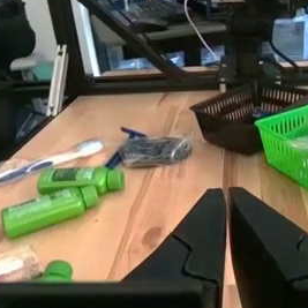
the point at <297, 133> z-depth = 48.0 cm
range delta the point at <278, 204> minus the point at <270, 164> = -6.8 cm
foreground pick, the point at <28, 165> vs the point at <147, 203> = the point at <147, 203>
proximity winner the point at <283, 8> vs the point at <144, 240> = the point at <144, 240>
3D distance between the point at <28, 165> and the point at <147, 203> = 19.9 cm
